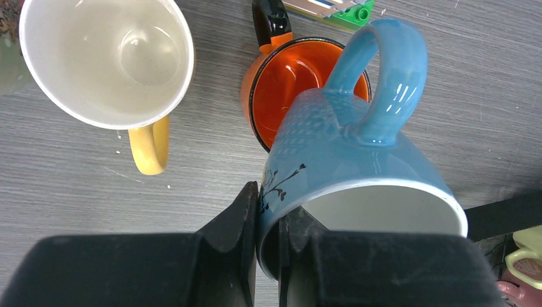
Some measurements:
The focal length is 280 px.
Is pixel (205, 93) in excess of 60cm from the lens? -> no
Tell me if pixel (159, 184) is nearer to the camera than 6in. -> no
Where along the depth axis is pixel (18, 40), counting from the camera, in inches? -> about 6.3in
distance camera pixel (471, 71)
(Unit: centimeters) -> about 30.0cm
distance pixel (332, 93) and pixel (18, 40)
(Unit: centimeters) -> about 18.3cm
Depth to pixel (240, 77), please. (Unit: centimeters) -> about 25.3cm
